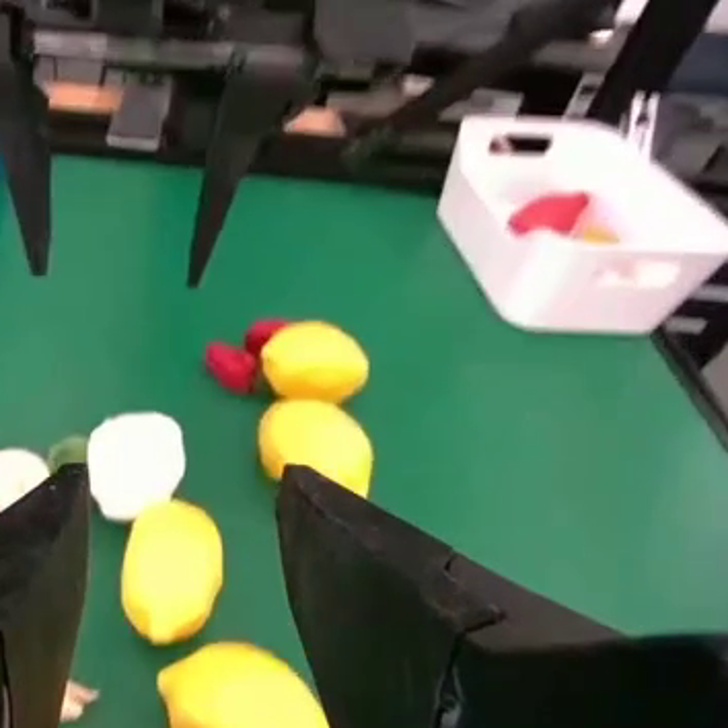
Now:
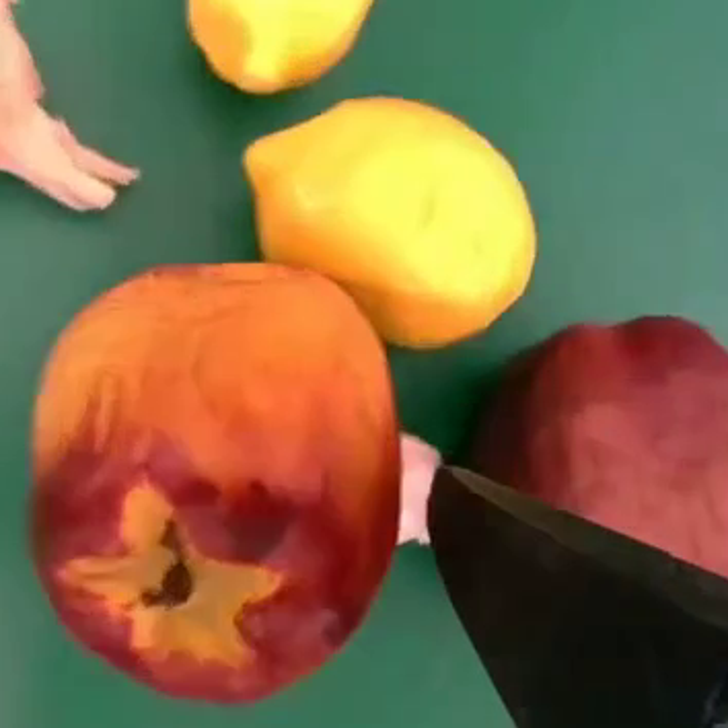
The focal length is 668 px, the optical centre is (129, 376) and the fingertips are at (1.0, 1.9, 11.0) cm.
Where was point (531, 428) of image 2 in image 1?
out of view
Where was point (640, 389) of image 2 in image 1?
out of view
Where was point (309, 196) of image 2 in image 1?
[192, 709]
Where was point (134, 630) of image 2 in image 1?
out of view
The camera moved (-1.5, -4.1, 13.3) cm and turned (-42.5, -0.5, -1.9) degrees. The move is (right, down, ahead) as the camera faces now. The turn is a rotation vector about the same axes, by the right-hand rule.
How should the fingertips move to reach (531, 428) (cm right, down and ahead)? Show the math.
Match in image 1: out of view, so can't triangulate
Depth by eye ~ 14.7 cm
Right of the camera = (x - centre x) * depth / focal length = (531 - 129) * 14.7 / 668 = 8.8 cm
Down from the camera = (y - centre y) * depth / focal length = (428 - 376) * 14.7 / 668 = 1.1 cm
From the fingertips = (right, down, depth) - fingertips = (8.8, 1.1, 14.7) - (1.0, 1.9, 11.0) = (7.8, -0.8, 3.7) cm
If I closed now, would that point be between the fingertips? no
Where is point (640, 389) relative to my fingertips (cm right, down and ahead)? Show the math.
Match in image 1: out of view, so can't triangulate
Depth by eye ~ 13.5 cm
Right of the camera ~ 10.5 cm
Down from the camera ~ 0.3 cm
From the fingertips = (right, down, depth) - fingertips = (10.5, 0.3, 13.5) - (1.0, 1.9, 11.0) = (9.5, -1.6, 2.5) cm
If I closed now, would that point be between the fingertips? no
